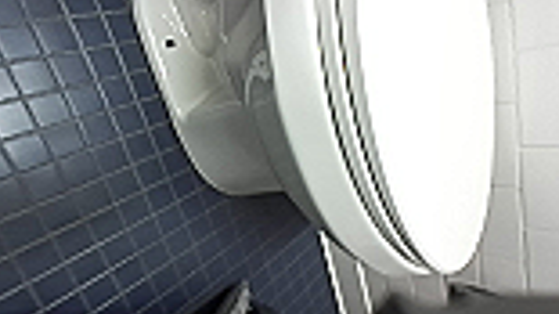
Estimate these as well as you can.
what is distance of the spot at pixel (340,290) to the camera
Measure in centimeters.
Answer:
103.6 centimeters
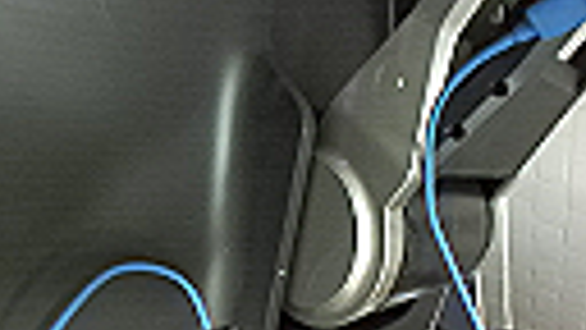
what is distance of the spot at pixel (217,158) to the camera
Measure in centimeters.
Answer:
27.0 centimeters
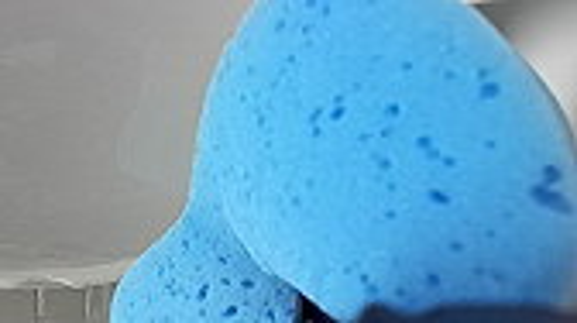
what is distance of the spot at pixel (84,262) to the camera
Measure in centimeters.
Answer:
28.3 centimeters
